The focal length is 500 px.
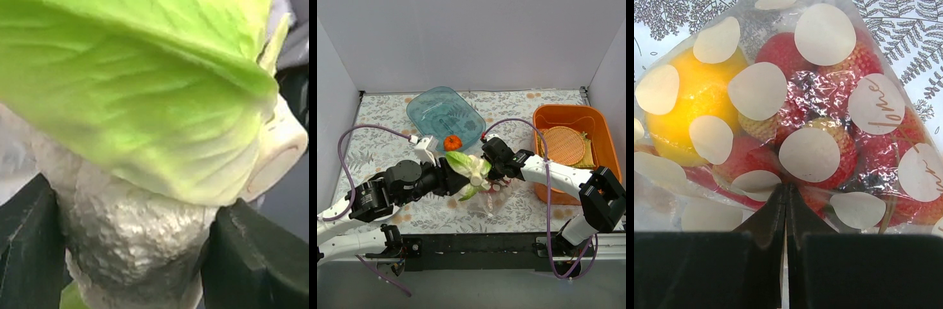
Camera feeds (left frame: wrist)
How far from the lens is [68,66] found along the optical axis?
90mm

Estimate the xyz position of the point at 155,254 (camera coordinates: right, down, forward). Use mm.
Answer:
(0, 21, 108)

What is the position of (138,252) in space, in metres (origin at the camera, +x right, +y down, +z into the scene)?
(-0.004, 0.021, 0.107)

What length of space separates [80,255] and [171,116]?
42 millimetres

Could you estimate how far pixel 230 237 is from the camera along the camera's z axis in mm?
95

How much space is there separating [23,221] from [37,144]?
0.021 m

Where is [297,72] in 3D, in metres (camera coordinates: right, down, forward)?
(0.139, -0.080, 0.483)

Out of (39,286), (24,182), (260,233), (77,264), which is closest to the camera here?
(39,286)

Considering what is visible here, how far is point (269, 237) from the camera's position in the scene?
9.3 centimetres

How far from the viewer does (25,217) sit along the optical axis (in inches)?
3.97

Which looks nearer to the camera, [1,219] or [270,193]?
[1,219]

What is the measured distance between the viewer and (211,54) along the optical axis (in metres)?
0.089

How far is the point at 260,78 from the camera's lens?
0.313 ft

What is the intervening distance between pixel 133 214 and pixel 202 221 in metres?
0.015

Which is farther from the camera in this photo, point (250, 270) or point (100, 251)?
point (100, 251)

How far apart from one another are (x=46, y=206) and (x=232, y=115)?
0.150 feet

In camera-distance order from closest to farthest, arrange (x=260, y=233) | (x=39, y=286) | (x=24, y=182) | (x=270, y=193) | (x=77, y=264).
(x=39, y=286), (x=260, y=233), (x=77, y=264), (x=24, y=182), (x=270, y=193)

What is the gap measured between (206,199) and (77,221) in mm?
29

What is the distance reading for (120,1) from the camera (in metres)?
0.086

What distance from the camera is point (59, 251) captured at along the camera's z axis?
91 millimetres

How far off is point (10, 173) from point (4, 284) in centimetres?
35.9

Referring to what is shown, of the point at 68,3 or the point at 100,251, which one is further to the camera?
the point at 100,251

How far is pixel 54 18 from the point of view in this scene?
0.280 feet
